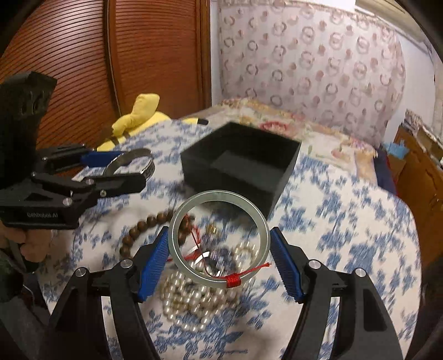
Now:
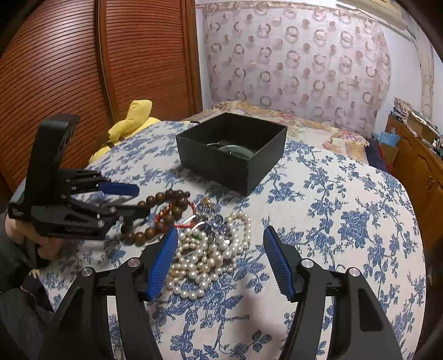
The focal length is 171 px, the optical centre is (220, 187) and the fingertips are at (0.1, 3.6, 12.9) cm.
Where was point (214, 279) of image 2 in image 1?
[216, 314]
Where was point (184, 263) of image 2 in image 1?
[186, 298]
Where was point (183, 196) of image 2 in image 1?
[188, 219]
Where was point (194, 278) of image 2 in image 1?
[196, 313]
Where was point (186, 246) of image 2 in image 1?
[189, 281]
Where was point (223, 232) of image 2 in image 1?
[228, 268]
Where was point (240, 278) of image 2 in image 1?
[242, 315]
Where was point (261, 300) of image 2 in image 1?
[260, 337]
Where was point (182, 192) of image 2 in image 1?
[186, 214]
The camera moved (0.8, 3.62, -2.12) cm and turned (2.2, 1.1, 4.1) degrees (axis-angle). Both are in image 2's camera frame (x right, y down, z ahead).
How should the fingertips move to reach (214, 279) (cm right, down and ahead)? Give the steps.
Match in image 1: (216, 314)
Lens distortion: too large to triangulate
Estimated depth ≈ 13.8 cm
Right of the camera ≈ -0.5 cm
Down from the camera ≈ 8.3 cm
Offset = (right, down, depth) - fingertips = (-0.5, 8.3, 13.8) - (0.1, 3.6, 12.9) = (-0.6, 4.7, 0.9) cm
Is that point where the fingertips would close? no
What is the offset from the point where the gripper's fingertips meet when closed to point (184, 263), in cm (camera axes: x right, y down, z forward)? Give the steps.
Match in image 1: (186, 298)
Lens distortion: too large to triangulate
Estimated depth ≈ 14.6 cm
Right of the camera ≈ -3.4 cm
Down from the camera ≈ 7.2 cm
Offset = (right, down, depth) - fingertips = (-3.4, 7.2, 14.6) - (0.1, 3.6, 12.9) = (-3.5, 3.6, 1.7) cm
Is that point where the fingertips would close? no
